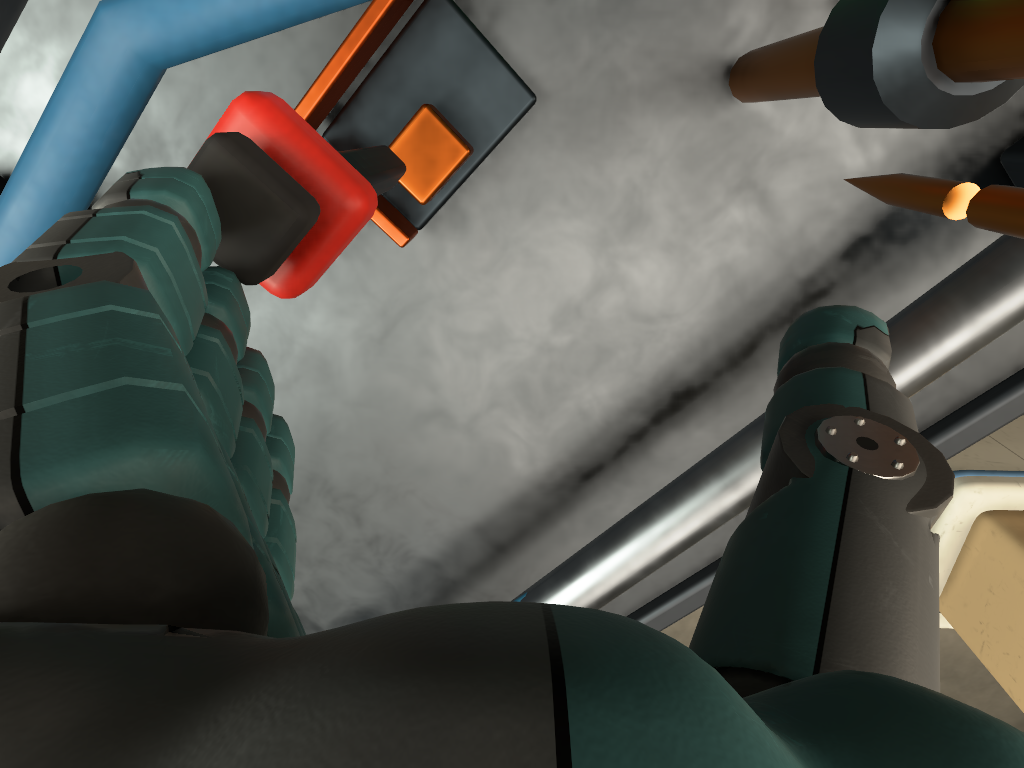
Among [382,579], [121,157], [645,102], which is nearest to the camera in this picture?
[645,102]

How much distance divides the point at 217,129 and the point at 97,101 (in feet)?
0.503

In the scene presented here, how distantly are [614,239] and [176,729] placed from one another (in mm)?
499

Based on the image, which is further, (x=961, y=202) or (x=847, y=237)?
(x=847, y=237)

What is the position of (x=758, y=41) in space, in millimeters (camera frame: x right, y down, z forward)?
(192, -266, 424)

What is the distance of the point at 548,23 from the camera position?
425mm

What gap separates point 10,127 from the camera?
18.65 inches

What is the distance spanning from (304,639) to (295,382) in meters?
0.570

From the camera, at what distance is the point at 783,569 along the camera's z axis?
89 millimetres

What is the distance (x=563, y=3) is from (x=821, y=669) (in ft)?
1.568

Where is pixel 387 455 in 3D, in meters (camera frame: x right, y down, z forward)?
(-0.138, 0.079, 0.605)

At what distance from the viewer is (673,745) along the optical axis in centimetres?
2.7

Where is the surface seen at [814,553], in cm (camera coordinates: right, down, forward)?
(4.9, 2.8, 8.9)

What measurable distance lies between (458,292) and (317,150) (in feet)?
1.142

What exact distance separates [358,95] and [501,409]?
313mm

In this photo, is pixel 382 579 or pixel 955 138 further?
pixel 382 579

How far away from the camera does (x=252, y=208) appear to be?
15.7 cm

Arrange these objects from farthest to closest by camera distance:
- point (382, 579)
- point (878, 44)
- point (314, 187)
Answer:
point (382, 579) → point (878, 44) → point (314, 187)

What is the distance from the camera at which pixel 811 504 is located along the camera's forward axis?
3.87 inches

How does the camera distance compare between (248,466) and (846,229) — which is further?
(846,229)

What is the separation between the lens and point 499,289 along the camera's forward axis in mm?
518

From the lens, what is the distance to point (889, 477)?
10.2 cm

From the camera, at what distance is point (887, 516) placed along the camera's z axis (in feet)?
0.313
